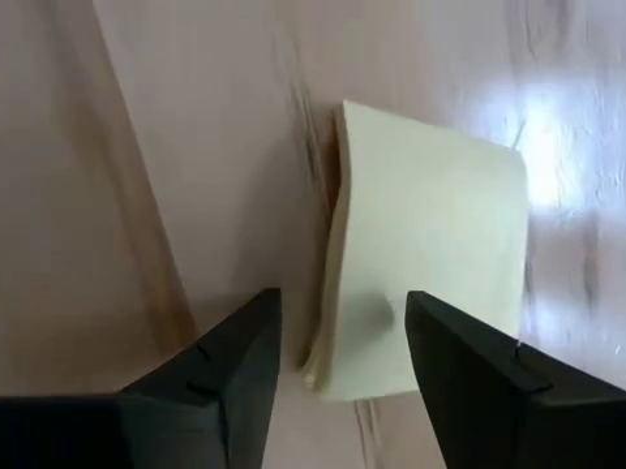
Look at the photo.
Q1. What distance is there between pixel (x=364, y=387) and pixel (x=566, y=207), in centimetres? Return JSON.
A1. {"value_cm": 11.7}

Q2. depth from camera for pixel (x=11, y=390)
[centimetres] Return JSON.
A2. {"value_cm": 8.1}

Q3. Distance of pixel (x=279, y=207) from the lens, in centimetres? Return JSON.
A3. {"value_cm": 10.6}

